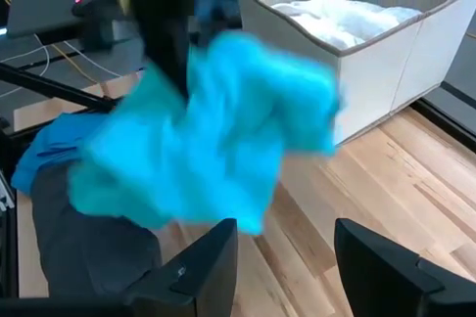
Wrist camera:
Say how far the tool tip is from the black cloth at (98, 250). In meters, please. Right now, the black cloth at (98, 250) is 0.347 meters from the gripper tips.
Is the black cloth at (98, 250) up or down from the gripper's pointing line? To aim directly at the black cloth at (98, 250), the end effector must shift, in its own frame, down.
